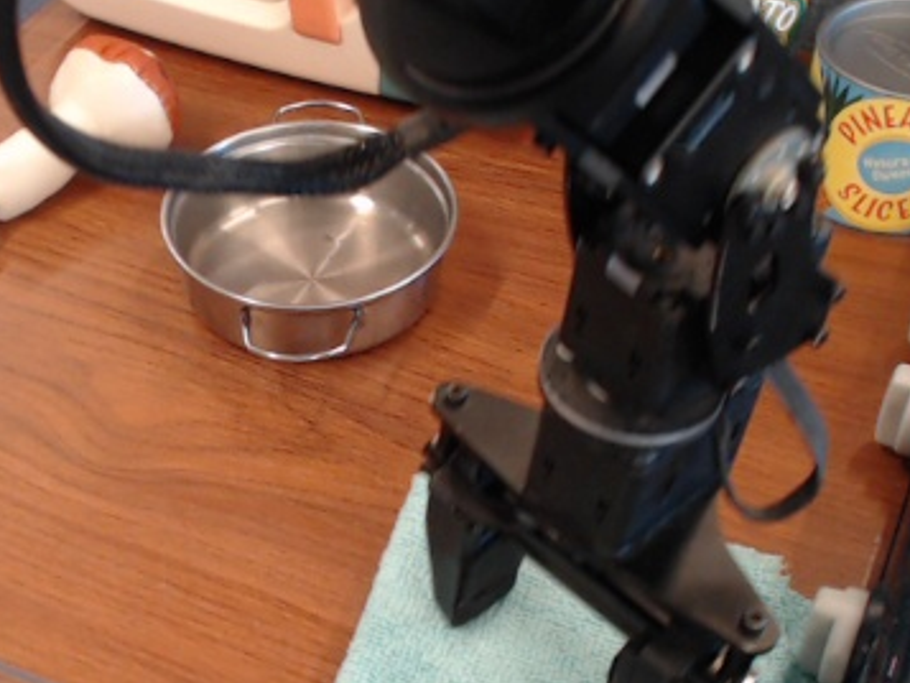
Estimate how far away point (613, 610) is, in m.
0.369
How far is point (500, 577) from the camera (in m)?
0.419
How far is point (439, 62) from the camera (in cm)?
21.1
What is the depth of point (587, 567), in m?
0.373
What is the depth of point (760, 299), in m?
0.298
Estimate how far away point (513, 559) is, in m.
0.418
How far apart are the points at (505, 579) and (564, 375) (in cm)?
10.9
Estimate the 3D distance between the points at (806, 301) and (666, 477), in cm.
5.4
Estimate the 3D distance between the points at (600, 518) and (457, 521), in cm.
5.0
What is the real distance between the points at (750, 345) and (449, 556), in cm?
11.7
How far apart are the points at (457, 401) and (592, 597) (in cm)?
5.8
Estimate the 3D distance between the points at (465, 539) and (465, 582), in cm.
2.1
